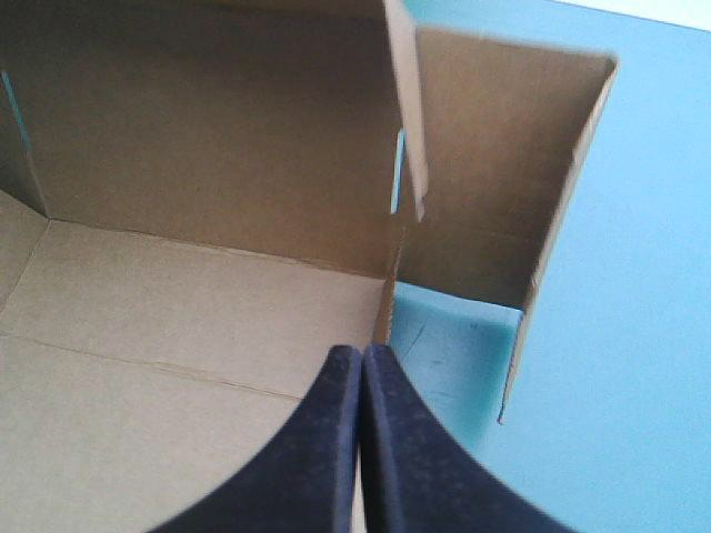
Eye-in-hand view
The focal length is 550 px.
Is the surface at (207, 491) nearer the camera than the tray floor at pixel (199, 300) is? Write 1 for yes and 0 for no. 1
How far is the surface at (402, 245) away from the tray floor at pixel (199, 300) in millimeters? 157 mm
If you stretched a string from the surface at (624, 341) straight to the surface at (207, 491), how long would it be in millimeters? 303 mm
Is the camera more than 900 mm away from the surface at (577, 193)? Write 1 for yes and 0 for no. 0
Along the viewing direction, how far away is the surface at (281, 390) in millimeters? 378 mm
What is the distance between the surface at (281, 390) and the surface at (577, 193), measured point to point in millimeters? 290 mm
